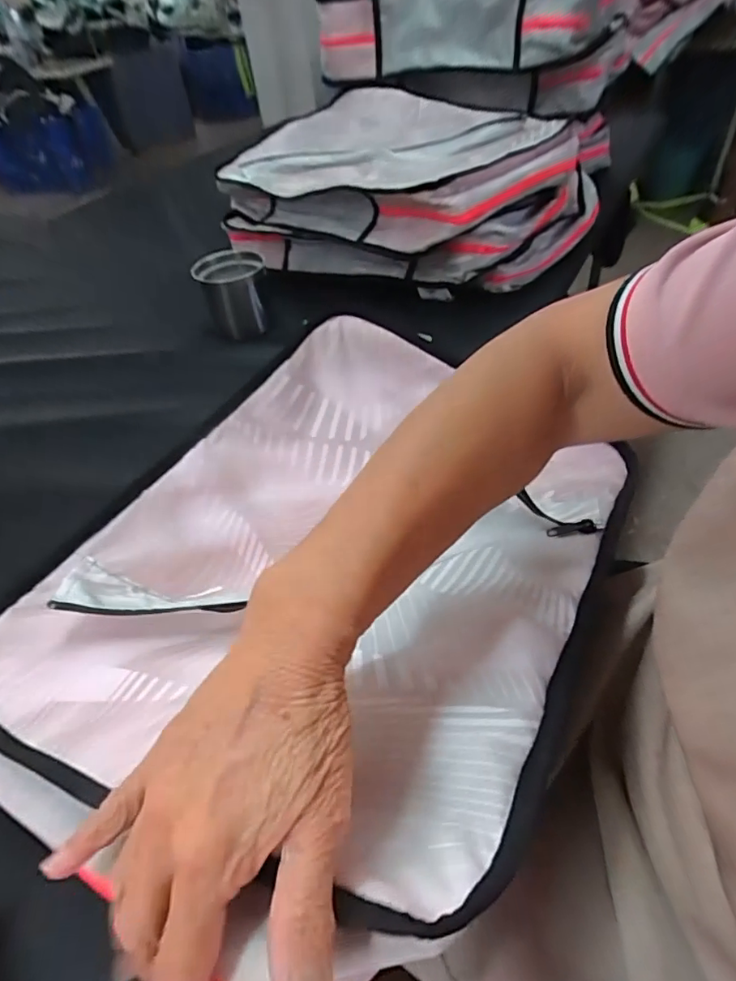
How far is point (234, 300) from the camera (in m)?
0.748
